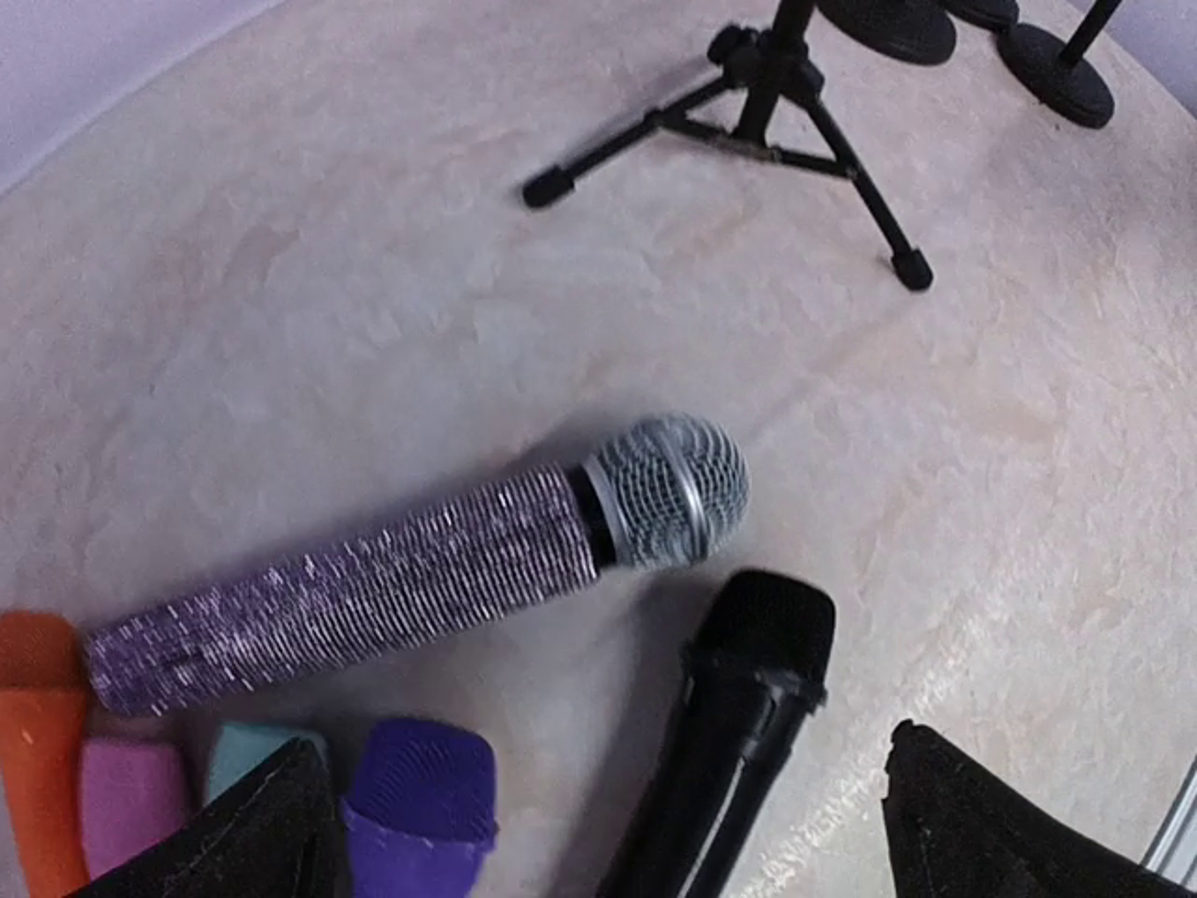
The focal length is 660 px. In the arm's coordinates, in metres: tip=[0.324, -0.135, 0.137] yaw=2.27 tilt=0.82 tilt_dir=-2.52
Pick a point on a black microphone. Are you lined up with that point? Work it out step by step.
Black microphone: at (754, 663)
Going straight down, the gripper lands at: (578, 729)
Gap right in the picture: about 0.049 m
Gap up in the picture: about 0.020 m
Picture right, in the arm's axes = (cos(yaw), sin(yaw)) = (cos(2.27), sin(2.27)) = (-0.644, 0.765)
Picture up, in the arm's axes = (-sin(yaw), cos(yaw)) = (-0.765, -0.644)
Move = gap right * picture right + gap up * picture up = 0.049 * (-0.644, 0.765) + 0.020 * (-0.765, -0.644) = (-0.047, 0.025) m
Target = tip + move = (0.324, -0.135) + (-0.047, 0.025) = (0.277, -0.110) m
Distance to move = sqrt((-0.047)^2 + 0.025^2) = 0.053 m
Lined up (within 0.02 m)? 0.053 >= 0.02, so no
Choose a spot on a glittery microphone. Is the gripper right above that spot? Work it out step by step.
Glittery microphone: at (659, 496)
Going straight down, the gripper lands at: (578, 729)
Gap right in the picture: about 0.024 m
Gap up in the picture: about 0.070 m
Picture right, in the arm's axes = (cos(yaw), sin(yaw)) = (cos(2.27), sin(2.27)) = (-0.644, 0.765)
Picture up, in the arm's axes = (-sin(yaw), cos(yaw)) = (-0.765, -0.644)
Move = gap right * picture right + gap up * picture up = 0.024 * (-0.644, 0.765) + 0.070 * (-0.765, -0.644) = (-0.069, -0.027) m
Target = tip + move = (0.324, -0.135) + (-0.069, -0.027) = (0.255, -0.162) m
Distance to move = sqrt((-0.069)^2 + (-0.027)^2) = 0.074 m
Lined up (within 0.02 m)? 0.074 >= 0.02, so no
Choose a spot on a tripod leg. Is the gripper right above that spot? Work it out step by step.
Tripod leg: at (550, 186)
Going straight down, the gripper lands at: (578, 729)
Gap right in the picture: about -0.011 m
Gap up in the picture: about 0.221 m
Picture right, in the arm's axes = (cos(yaw), sin(yaw)) = (cos(2.27), sin(2.27)) = (-0.644, 0.765)
Picture up, in the arm's axes = (-sin(yaw), cos(yaw)) = (-0.765, -0.644)
Move = gap right * picture right + gap up * picture up = -0.011 * (-0.644, 0.765) + 0.221 * (-0.765, -0.644) = (-0.162, -0.151) m
Target = tip + move = (0.324, -0.135) + (-0.162, -0.151) = (0.162, -0.286) m
Distance to move = sqrt((-0.162)^2 + (-0.151)^2) = 0.221 m
Lined up (within 0.02 m)? 0.221 >= 0.02, so no
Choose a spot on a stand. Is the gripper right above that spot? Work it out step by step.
Stand: at (771, 64)
Going straight down, the gripper lands at: (578, 729)
Gap right in the picture: about 0.078 m
Gap up in the picture: about 0.245 m
Picture right, in the arm's axes = (cos(yaw), sin(yaw)) = (cos(2.27), sin(2.27)) = (-0.644, 0.765)
Picture up, in the arm's axes = (-sin(yaw), cos(yaw)) = (-0.765, -0.644)
Move = gap right * picture right + gap up * picture up = 0.078 * (-0.644, 0.765) + 0.245 * (-0.765, -0.644) = (-0.238, -0.098) m
Target = tip + move = (0.324, -0.135) + (-0.238, -0.098) = (0.086, -0.233) m
Distance to move = sqrt((-0.238)^2 + (-0.098)^2) = 0.257 m
Lined up (within 0.02 m)? 0.257 >= 0.02, so no
